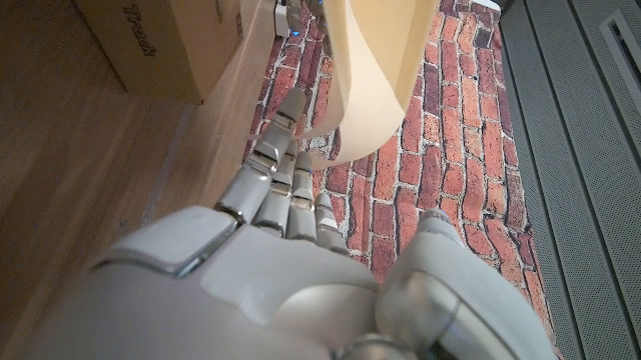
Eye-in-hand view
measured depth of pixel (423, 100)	0.712 meters
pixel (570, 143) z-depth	1.186 meters
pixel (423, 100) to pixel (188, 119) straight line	0.666 meters
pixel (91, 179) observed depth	0.186 meters
